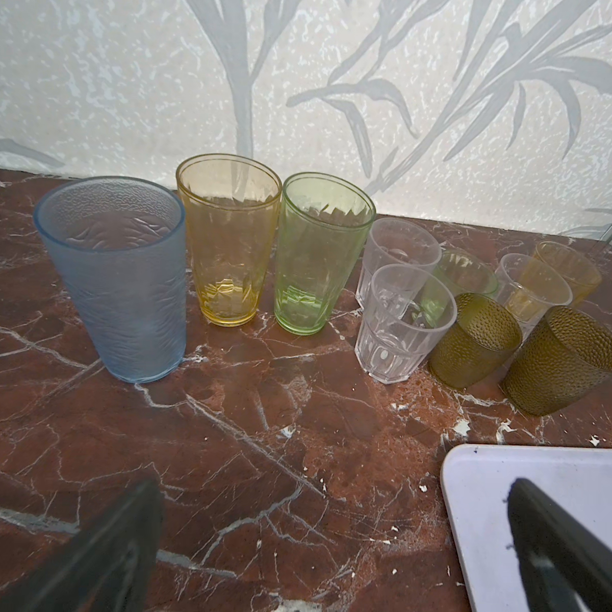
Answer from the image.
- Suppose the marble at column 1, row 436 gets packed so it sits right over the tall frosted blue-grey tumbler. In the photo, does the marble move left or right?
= right
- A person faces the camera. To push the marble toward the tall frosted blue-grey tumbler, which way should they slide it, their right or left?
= left
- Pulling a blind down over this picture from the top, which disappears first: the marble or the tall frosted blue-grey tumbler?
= the tall frosted blue-grey tumbler
